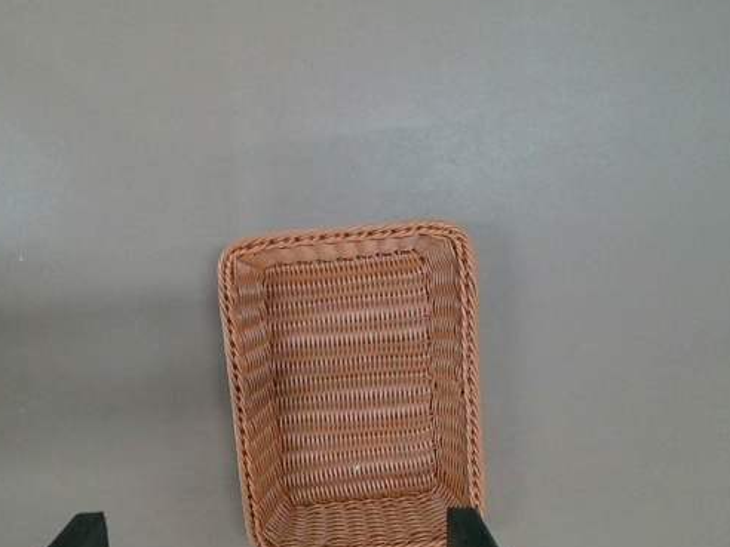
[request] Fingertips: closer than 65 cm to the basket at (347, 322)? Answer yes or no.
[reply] yes
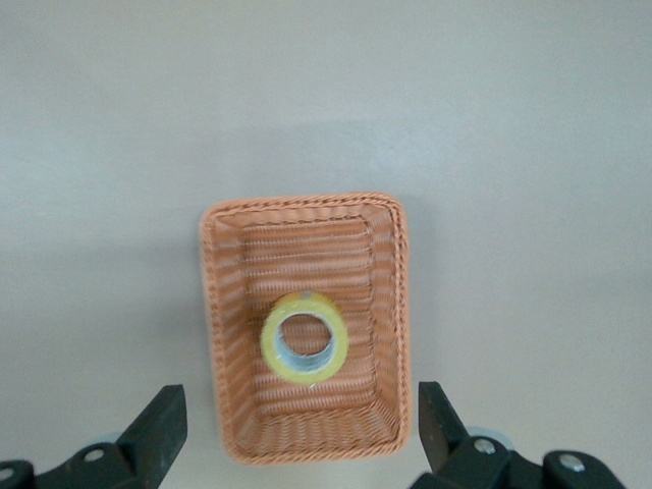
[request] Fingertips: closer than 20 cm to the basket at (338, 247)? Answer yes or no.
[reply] no
